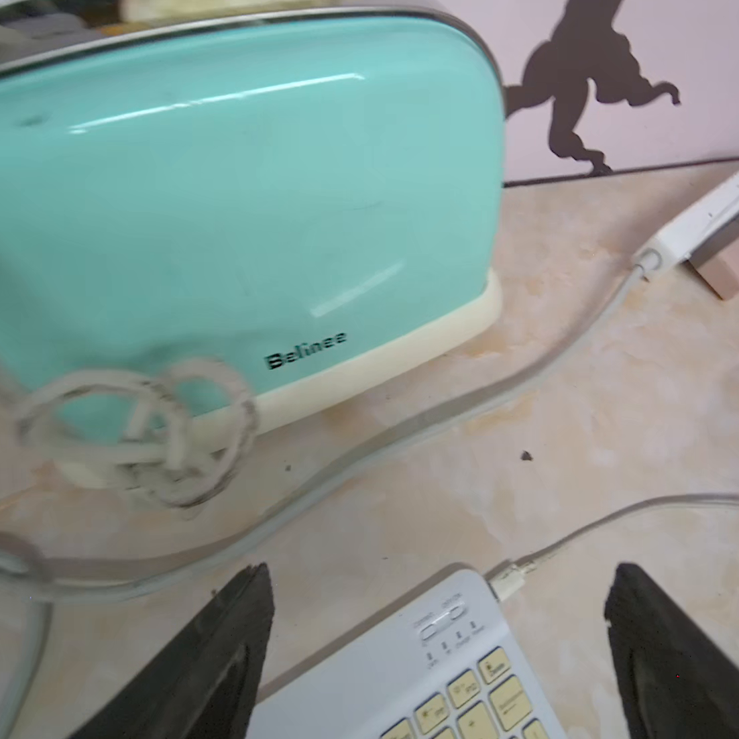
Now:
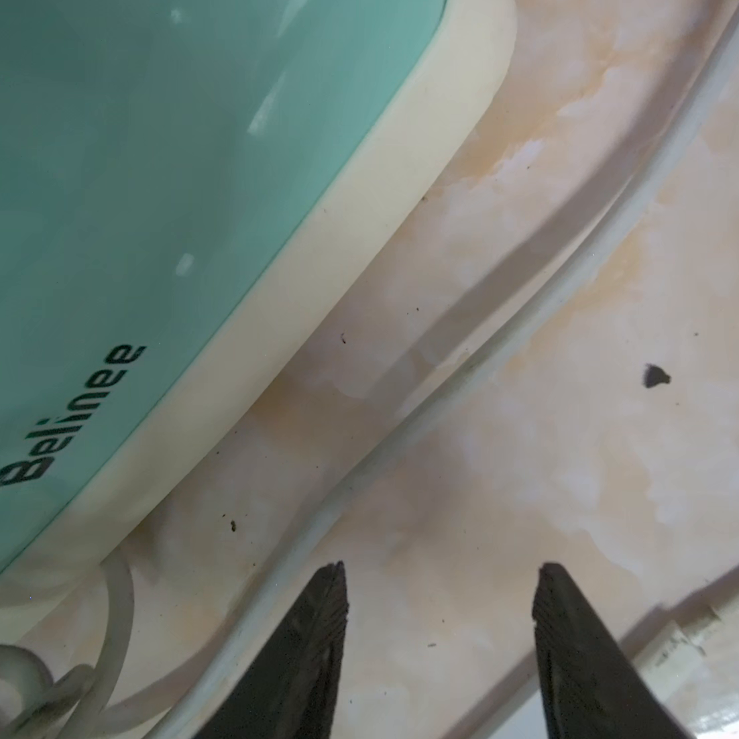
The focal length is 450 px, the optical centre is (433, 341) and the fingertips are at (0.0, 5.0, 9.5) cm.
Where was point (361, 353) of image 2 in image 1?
[395, 407]
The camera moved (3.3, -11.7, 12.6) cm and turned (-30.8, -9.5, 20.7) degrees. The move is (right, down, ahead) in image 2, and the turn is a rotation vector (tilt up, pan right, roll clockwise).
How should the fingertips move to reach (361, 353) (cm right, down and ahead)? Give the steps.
In image 1: (395, 407)
Lens distortion: small
With the camera's turn undone = (395, 407) rotated by (30.8, 9.5, -20.7) degrees = (451, 156)
Disparity in y = 156 - 353 = -197 px
Pixels from centre = 156 - 341 = -185 px
Depth = (focal length * move down - pixels from centre * move ahead) / disparity = (450 * (-11.7) - (-185) * 12.6) / (-197) = (-5265 - (-2331)) / (-197) = -2934 / (-197) = 14.9 cm
Right of the camera = (x - centre x) * depth / focal length = (361 - 433) * 14.9 / 450 = -2.4 cm
Down from the camera = (y - centre y) * depth / focal length = (353 - 341) * 14.9 / 450 = 0.4 cm
Offset = (right, down, depth) - fingertips = (-2.4, 0.4, 14.9) - (0.0, 5.0, 9.5) = (-2.4, -4.6, 5.4) cm
Between the fingers? no
